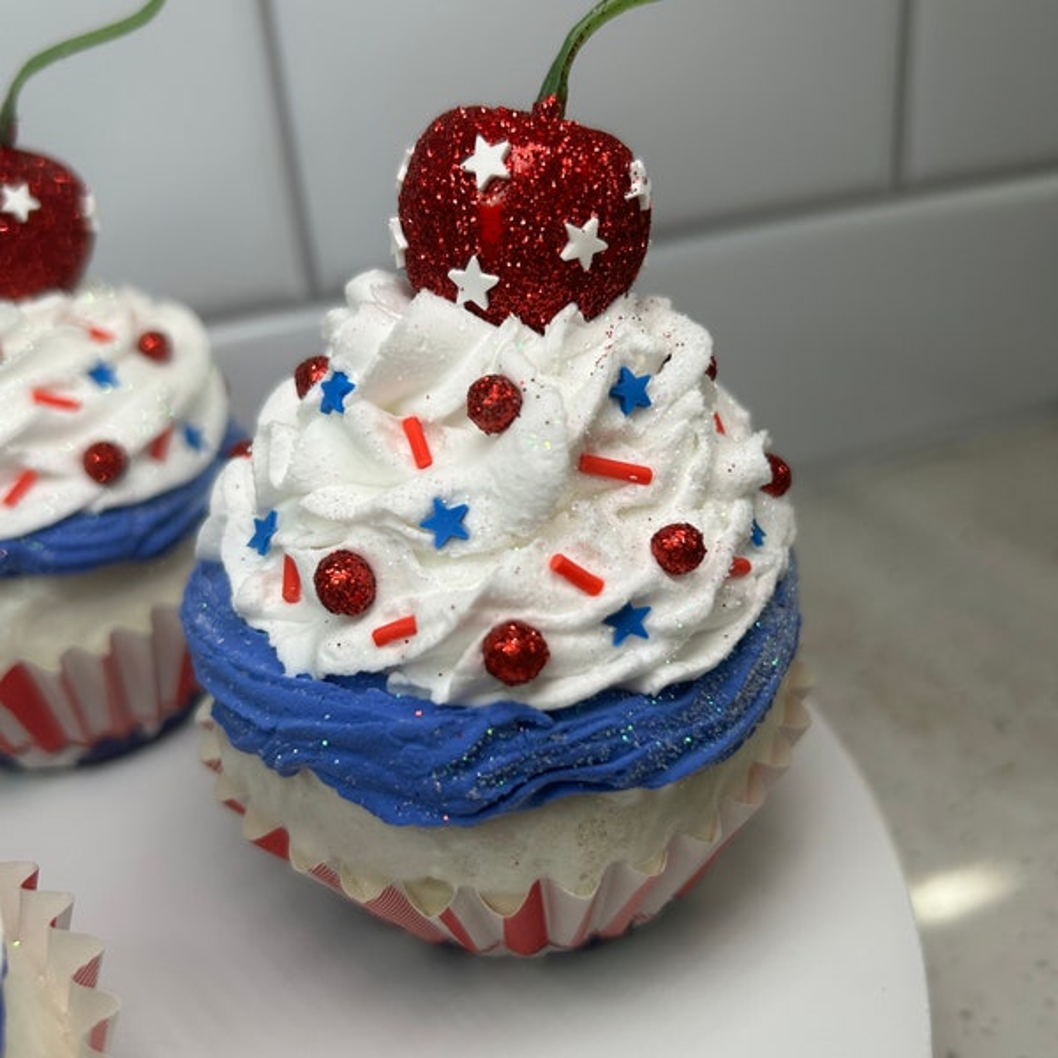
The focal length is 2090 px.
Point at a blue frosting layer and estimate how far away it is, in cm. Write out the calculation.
Location: (485, 737)
Opposite edges: (216, 716), (755, 727)
Span in the image = √((755 − 216)² + (727 − 716)²) = 539 px
Real span ≈ 6.5 cm
Distance from the camera = focal length × real span ÷ span in the image = 2090 × 6.5 ÷ 539 = 25.2 cm
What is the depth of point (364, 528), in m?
0.256
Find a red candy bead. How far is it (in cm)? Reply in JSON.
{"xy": [515, 653], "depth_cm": 24.2}
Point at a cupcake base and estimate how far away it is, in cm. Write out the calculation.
Location: (506, 850)
Opposite edges: (258, 845), (760, 803)
Span in the image = √((760 − 258)² + (845 − 803)²) = 504 px
Real span ≈ 6.3 cm
Distance from the camera = focal length × real span ÷ span in the image = 2090 × 6.3 ÷ 504 = 26.1 cm
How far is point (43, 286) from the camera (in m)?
0.305
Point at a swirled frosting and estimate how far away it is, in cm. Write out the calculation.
Location: (501, 499)
Opposite edges: (216, 499), (787, 505)
Span in the image = √((787 − 216)² + (505 − 499)²) = 571 px
Real span ≈ 7.1 cm
Distance from the camera = focal length × real span ÷ span in the image = 2090 × 7.1 ÷ 571 = 26.0 cm
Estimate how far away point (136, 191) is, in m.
0.348
